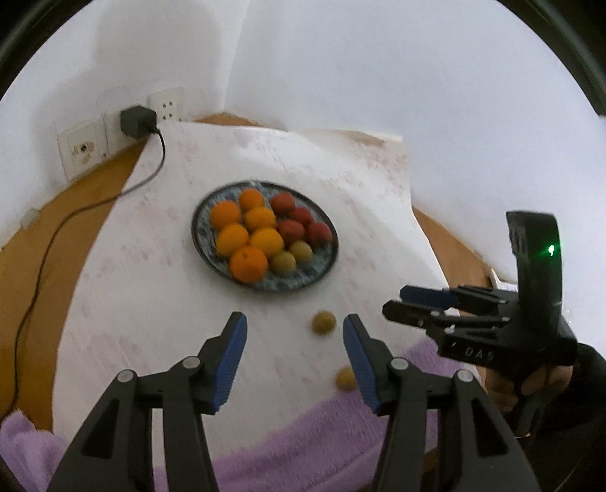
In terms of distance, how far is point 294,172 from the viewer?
0.395m

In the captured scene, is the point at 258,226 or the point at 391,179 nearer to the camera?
the point at 258,226

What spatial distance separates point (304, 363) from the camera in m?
0.202

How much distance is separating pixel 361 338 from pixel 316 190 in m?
0.323

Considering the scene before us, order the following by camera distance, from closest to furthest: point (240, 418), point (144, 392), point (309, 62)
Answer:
point (144, 392), point (240, 418), point (309, 62)

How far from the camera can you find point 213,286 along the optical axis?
222mm

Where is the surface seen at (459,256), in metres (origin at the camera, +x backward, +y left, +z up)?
(-0.411, -0.357, 0.006)

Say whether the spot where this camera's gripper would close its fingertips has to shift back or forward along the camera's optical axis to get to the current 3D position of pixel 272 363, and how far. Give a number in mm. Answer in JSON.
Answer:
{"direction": "forward", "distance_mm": 64}

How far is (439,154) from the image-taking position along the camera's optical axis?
1.193 feet

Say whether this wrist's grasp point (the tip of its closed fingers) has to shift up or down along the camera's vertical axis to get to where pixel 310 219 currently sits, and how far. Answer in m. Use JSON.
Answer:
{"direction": "up", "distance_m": 0.083}

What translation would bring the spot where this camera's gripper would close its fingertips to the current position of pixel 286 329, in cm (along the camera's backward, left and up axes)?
(-8.8, 0.8, -3.4)

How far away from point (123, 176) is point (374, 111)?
46.5 centimetres

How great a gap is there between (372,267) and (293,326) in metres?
0.147

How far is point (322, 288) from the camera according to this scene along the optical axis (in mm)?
260

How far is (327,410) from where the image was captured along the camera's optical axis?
0.173 meters

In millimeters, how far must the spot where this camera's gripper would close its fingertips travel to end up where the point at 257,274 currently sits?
89

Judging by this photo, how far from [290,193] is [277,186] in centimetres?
2.2

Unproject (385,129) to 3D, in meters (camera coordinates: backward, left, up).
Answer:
(-0.385, -0.181, 0.259)

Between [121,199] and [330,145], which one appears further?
[330,145]

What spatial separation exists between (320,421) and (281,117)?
558mm

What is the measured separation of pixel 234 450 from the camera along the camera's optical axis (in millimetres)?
136

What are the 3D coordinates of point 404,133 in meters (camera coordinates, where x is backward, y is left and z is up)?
(-0.373, -0.217, 0.249)

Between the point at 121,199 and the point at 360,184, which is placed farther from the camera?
the point at 360,184

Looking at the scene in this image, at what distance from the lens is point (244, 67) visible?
0.397 metres

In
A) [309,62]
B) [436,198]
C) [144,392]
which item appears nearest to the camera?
[144,392]

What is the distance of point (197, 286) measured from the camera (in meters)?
0.217
